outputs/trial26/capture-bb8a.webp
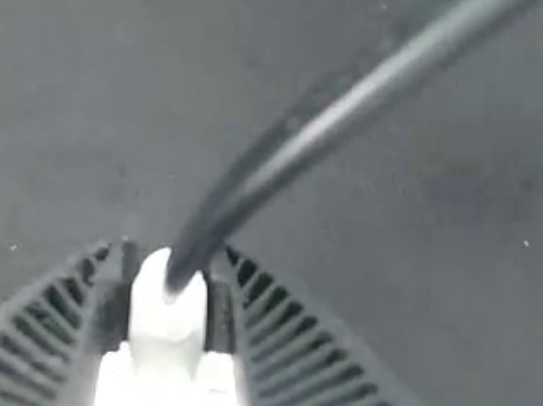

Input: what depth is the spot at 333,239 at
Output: around 20.6 cm
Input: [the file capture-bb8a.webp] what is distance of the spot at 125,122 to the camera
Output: around 20.4 cm
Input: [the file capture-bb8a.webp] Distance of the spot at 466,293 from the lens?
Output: around 20.7 cm
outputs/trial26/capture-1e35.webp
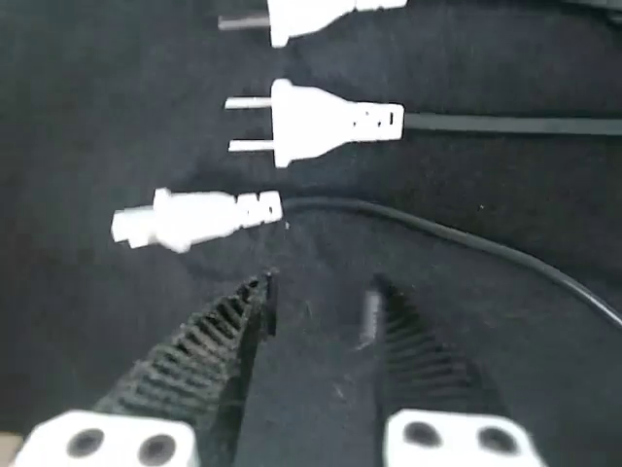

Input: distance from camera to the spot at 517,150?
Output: around 13.6 cm
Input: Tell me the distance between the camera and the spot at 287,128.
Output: around 13.5 cm
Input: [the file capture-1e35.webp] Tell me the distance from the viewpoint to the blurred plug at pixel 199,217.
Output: around 14.4 cm
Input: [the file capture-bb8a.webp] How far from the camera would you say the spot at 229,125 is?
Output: around 20.4 cm
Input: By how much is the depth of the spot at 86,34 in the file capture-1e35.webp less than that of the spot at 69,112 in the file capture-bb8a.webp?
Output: 7.1 cm
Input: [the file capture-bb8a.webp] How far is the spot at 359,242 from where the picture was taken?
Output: around 20.6 cm
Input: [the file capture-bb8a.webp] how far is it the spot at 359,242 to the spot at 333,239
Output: around 0.7 cm
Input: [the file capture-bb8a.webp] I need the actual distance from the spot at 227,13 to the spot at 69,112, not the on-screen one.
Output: around 5.2 cm
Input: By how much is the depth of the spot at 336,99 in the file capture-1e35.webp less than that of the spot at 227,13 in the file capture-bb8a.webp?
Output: 6.7 cm
